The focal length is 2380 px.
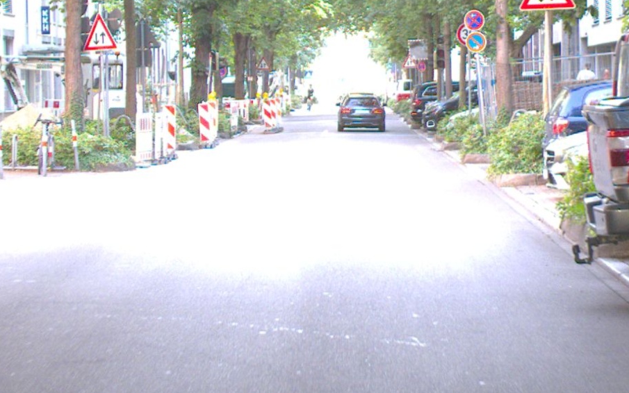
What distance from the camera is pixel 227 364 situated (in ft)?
43.0

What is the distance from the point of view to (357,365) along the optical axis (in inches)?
515

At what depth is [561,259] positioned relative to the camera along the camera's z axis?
68.0 ft

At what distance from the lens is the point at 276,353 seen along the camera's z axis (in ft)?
44.4

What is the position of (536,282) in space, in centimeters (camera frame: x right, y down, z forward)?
(171, 66, 1838)

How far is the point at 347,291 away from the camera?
17509 mm

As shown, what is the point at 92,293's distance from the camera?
17.5m

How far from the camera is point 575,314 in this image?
52.5 ft

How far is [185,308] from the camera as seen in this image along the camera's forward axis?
1634 centimetres

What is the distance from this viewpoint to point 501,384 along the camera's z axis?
12.2 metres
